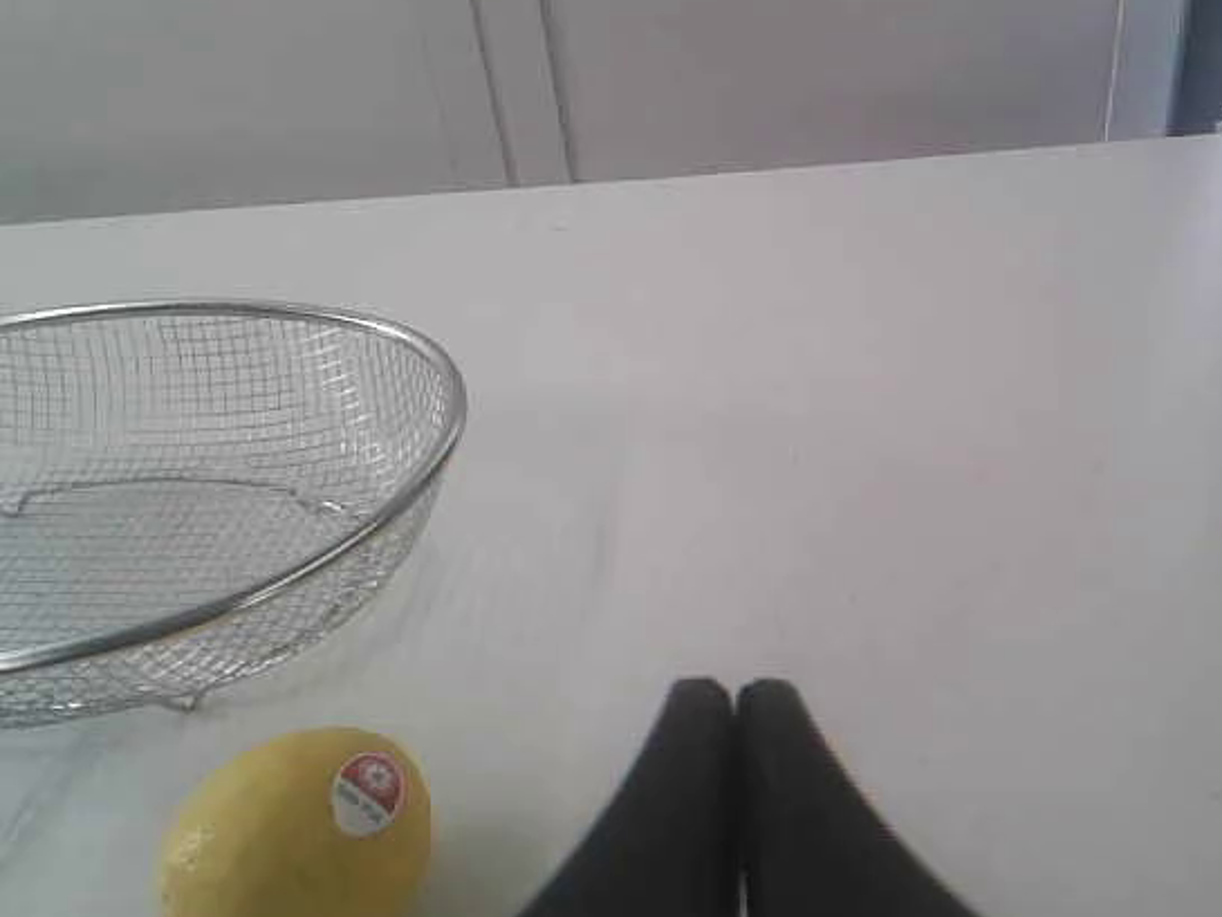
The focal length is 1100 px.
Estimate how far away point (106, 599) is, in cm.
39.1
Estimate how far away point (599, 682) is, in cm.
34.7
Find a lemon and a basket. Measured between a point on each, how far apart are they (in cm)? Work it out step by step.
Lemon: pixel (299, 857), depth ≈ 24.7 cm
Basket: pixel (442, 418), depth ≈ 37.0 cm
Difference in the image plane ≈ 10.3 cm
Depth difference = 37.0 - 24.7 = 12.3 cm
Total distance = √(difference in the image plane² + depth difference²) = √(10.3² + 12.3²) = 16.0 cm
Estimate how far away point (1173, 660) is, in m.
0.342
